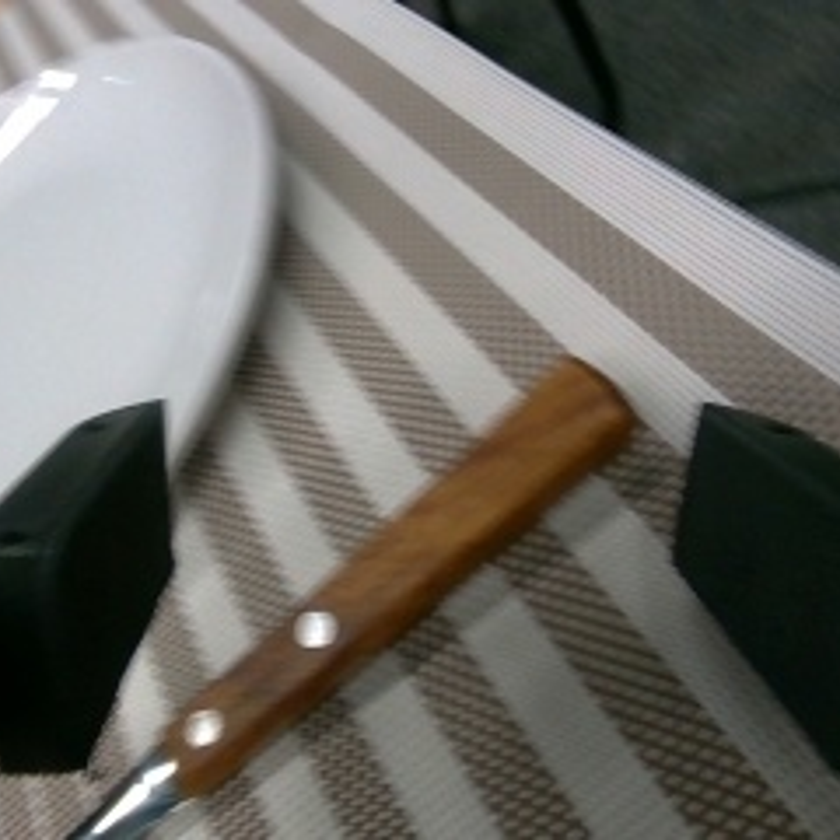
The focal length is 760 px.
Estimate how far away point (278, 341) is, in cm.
17.7
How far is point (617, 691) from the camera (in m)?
0.111
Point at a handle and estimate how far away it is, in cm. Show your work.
Pixel: (565, 432)
Endpoints: (179, 783), (612, 385)
Apparent span = sqrt((612 - 179)^2 + (783 - 385)^2) = 588 px
True span ≈ 10.0 cm
Depth = focal length * true span / apparent span = 760 * 10.0 / 588 = 12.9 cm
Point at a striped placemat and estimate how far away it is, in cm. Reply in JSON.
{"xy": [495, 246], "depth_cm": 15.7}
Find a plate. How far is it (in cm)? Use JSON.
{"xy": [36, 302], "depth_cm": 22.9}
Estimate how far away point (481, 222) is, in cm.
16.1
